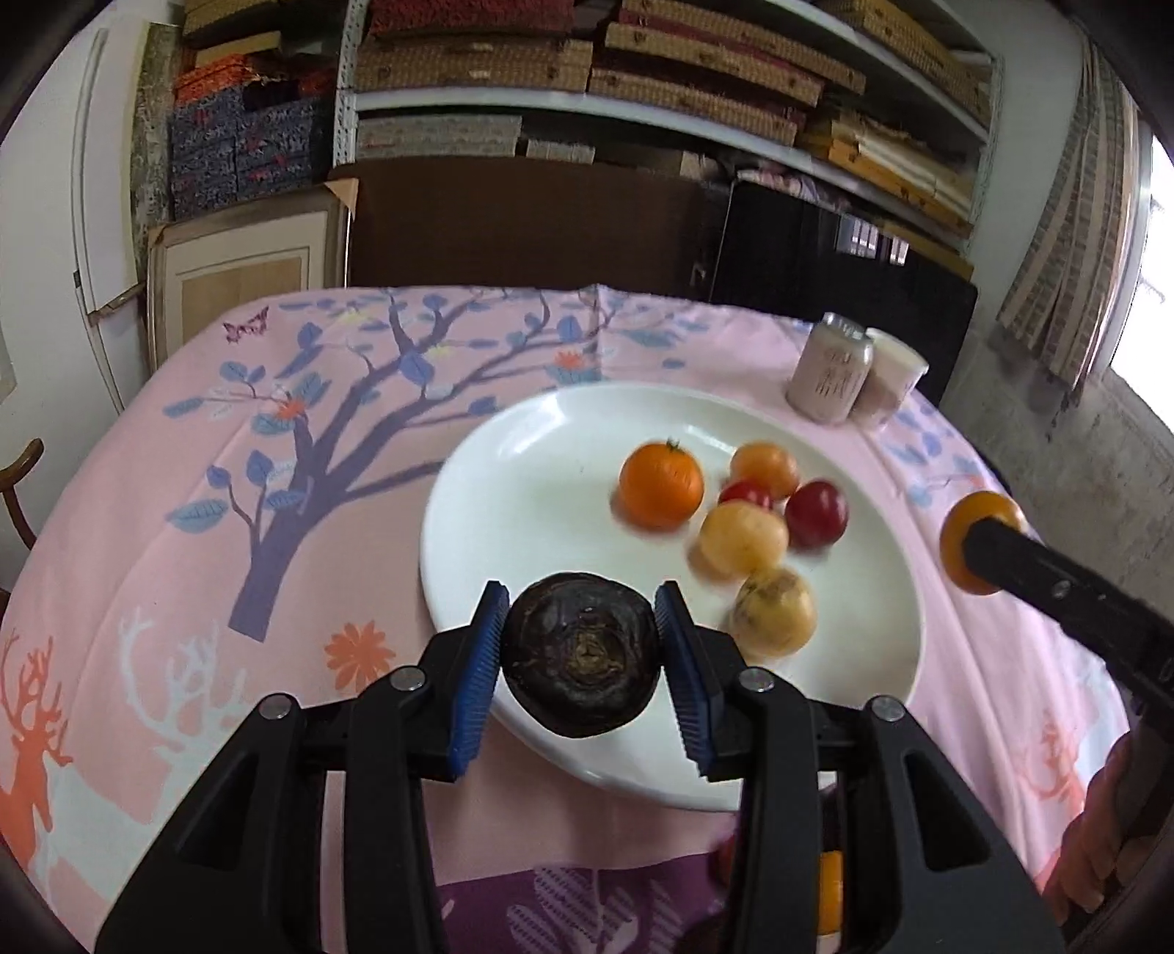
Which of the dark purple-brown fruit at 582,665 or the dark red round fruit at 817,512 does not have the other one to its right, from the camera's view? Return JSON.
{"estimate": "the dark red round fruit"}

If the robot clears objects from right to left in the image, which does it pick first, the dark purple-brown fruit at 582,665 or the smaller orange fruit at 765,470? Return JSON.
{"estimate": "the smaller orange fruit"}

